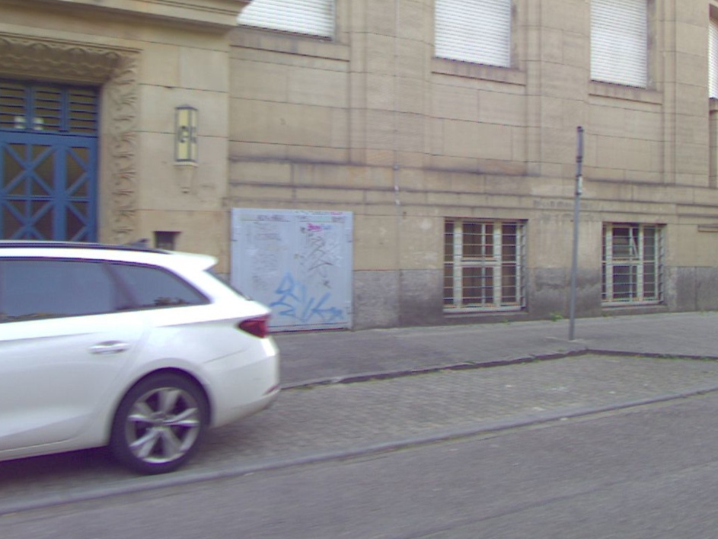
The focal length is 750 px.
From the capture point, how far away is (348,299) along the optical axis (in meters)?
10.5

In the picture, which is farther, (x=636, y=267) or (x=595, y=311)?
(x=636, y=267)

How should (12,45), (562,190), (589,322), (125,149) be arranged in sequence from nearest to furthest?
(12,45) → (125,149) → (589,322) → (562,190)

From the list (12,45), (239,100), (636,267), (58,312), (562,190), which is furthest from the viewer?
(636,267)

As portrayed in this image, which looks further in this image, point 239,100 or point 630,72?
point 630,72

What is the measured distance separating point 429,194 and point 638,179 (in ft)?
15.4

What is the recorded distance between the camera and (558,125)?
12696 mm

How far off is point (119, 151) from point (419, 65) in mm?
4728

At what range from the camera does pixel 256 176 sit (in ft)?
32.0

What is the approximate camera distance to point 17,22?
7966 mm

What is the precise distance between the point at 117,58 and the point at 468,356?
539 centimetres

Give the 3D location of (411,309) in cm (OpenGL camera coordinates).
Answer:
(74, -54, -1111)

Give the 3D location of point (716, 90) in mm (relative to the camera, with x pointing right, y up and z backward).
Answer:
(7572, 3694, -16480)

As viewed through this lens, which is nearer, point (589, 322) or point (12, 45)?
point (12, 45)

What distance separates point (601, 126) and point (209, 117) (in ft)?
24.5

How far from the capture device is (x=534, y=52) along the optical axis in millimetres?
12370

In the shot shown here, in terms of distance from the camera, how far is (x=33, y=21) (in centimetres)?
806

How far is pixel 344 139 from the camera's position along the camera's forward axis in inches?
417

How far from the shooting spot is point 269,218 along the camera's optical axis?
32.2 feet

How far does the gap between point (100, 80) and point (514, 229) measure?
6794mm

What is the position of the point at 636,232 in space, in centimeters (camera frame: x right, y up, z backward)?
(498, 65, -1402)

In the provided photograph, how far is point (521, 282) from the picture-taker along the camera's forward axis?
40.4ft

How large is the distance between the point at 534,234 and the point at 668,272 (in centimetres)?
344
